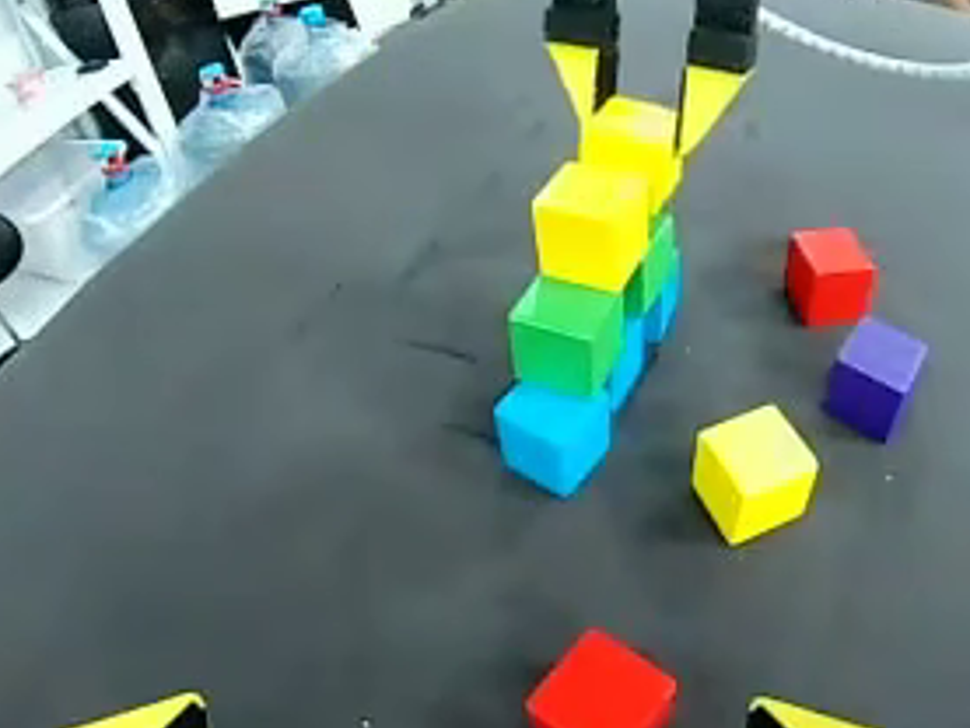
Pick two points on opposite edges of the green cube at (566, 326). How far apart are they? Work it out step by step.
Physical size: about 3.6 cm
Edges: (551, 391), (575, 289)
Size in pixels = sqrt((575 - 551)^2 + (391 - 289)^2) = 105 px
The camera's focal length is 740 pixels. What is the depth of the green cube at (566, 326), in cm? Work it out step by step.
Distance = focal length * physical size / size in pixels = 740 * 3.6 / 105 = 25.4 cm
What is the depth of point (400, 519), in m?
0.272
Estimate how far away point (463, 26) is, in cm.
59.9
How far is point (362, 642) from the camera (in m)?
0.242
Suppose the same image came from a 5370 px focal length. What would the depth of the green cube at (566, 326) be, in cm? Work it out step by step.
Distance = focal length * physical size / size in pixels = 5370 * 3.6 / 105 = 184.1 cm
